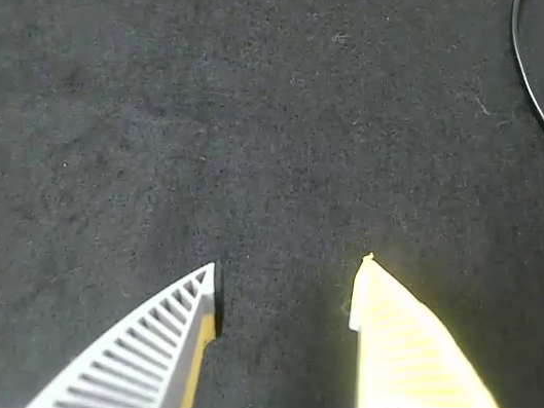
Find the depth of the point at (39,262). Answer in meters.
The depth is 0.180m.
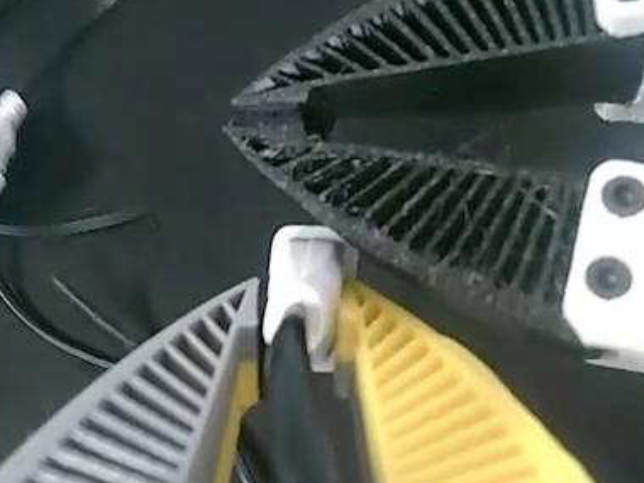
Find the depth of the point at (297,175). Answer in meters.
The depth is 0.132m.
